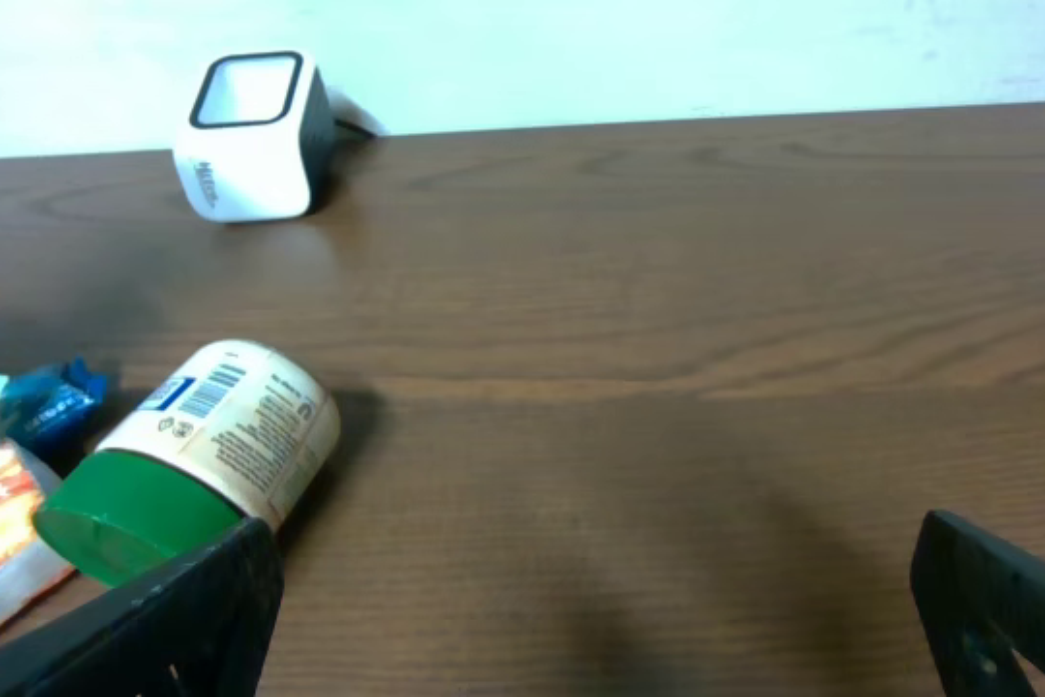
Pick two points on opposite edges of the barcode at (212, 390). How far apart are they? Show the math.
Physical span ≈ 2.2 cm
Opposite edges: (191, 413), (235, 366)
Span in pixels = √((235 - 191)² + (413 - 366)²) = 64 px
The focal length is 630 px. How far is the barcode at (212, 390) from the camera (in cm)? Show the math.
Distance from the camera = focal length × physical span / span in pixels = 630 × 2.2 / 64 = 21.7 cm
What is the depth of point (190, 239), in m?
0.438
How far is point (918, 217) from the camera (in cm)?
40.1
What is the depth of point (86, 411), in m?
0.290
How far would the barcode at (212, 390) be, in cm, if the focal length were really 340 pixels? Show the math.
Distance from the camera = focal length × physical span / span in pixels = 340 × 2.2 / 64 = 11.7 cm
